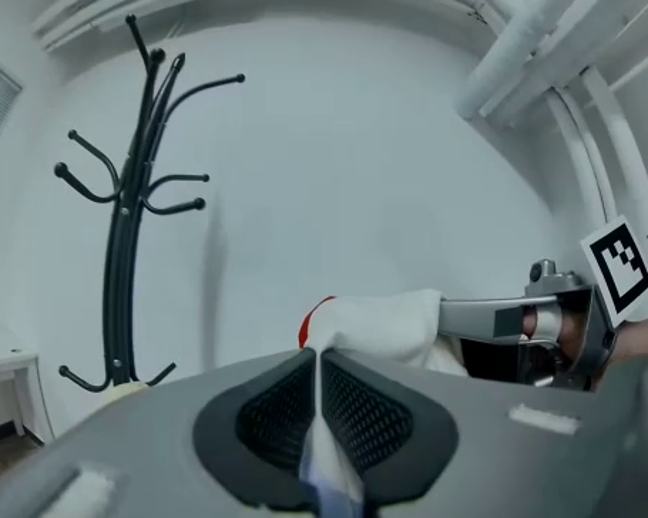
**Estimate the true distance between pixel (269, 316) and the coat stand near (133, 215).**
47.8 cm

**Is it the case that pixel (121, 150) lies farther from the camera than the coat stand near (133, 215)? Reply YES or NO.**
YES

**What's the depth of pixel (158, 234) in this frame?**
65.4 cm

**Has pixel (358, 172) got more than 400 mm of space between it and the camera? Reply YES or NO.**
YES

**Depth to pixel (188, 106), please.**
71.7 cm

